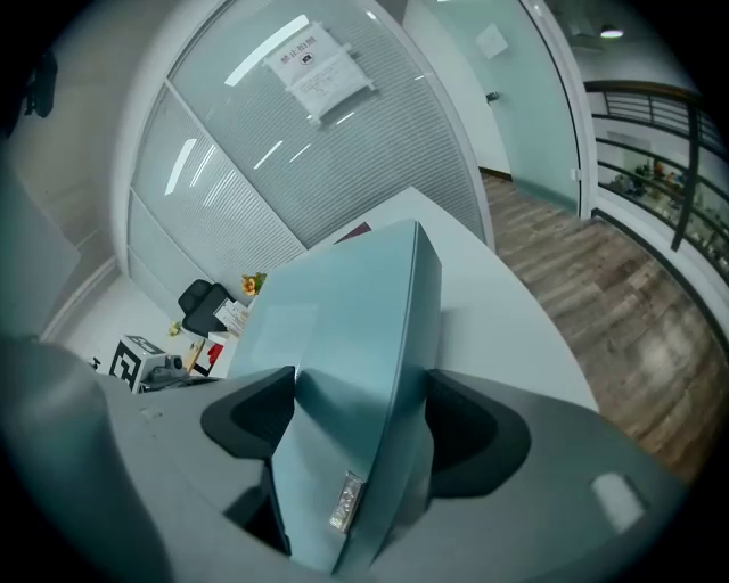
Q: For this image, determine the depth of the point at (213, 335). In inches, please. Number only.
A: 39.8
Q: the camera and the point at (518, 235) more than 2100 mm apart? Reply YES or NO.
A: NO.
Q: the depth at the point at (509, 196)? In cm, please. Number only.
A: 136.4
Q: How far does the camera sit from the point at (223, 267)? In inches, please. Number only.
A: 49.1
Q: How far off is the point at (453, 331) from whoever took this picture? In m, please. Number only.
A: 0.180
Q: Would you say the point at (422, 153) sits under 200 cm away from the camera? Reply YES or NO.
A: YES.
